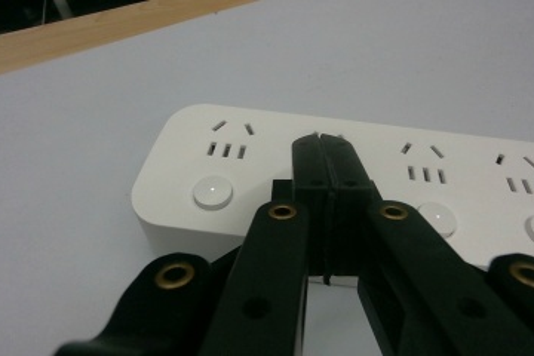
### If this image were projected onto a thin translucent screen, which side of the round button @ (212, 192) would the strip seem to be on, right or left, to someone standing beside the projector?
right

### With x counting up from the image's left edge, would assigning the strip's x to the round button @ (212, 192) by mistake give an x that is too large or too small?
too large

